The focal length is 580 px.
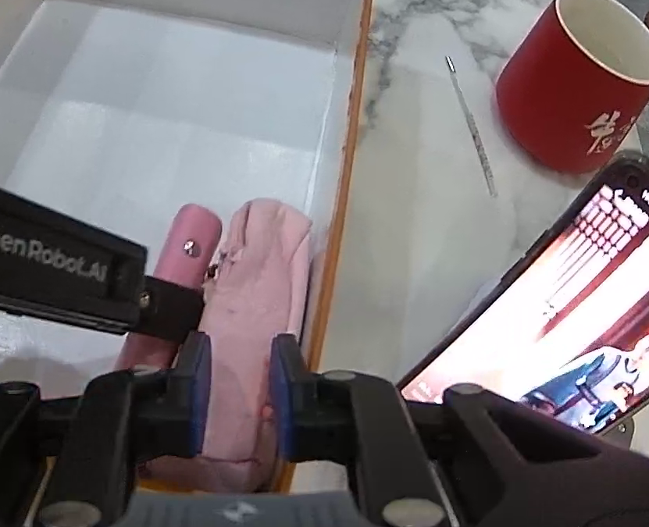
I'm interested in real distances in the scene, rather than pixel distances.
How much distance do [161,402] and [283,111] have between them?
0.27 metres

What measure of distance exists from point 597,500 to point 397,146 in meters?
0.29

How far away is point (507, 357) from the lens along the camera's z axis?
208 mm

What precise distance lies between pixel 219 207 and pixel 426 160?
127 millimetres

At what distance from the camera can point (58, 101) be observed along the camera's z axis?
0.30m

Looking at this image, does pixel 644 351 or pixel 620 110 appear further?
pixel 620 110

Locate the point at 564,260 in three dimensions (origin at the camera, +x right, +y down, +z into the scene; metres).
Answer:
(0.080, 0.000, 0.182)

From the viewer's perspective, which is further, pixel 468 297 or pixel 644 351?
pixel 468 297

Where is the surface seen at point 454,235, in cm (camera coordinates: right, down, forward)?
(7.3, -1.5, 31.9)

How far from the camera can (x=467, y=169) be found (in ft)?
1.12

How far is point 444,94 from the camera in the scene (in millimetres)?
365

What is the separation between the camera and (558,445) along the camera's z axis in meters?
0.08

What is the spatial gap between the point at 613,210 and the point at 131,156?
0.780 feet

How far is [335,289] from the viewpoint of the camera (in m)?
0.29

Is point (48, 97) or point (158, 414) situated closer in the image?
point (158, 414)

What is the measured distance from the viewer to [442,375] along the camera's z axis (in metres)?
0.23

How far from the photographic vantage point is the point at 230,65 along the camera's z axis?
1.109ft

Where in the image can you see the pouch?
(253, 298)
